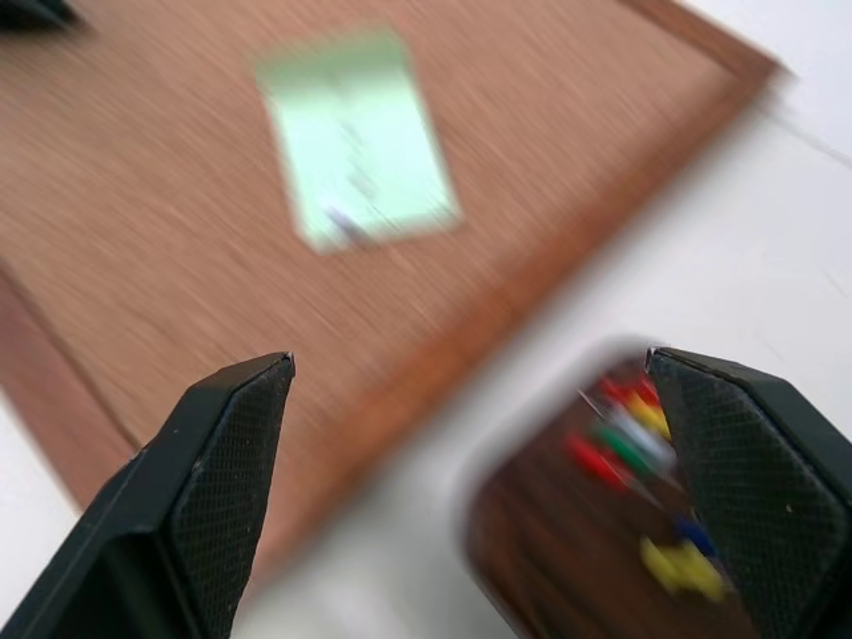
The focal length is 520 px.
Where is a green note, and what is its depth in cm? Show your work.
Pixel: (368, 180)
Edges: (283, 162), (429, 124)
Span in the image = √((429 - 283)² + (162 - 124)²) = 151 px
Physical span ≈ 5.4 cm
Depth = focal length × physical span / span in the image = 520 × 5.4 / 151 = 18.6 cm
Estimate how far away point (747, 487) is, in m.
0.072
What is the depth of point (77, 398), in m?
0.140
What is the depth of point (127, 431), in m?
0.136
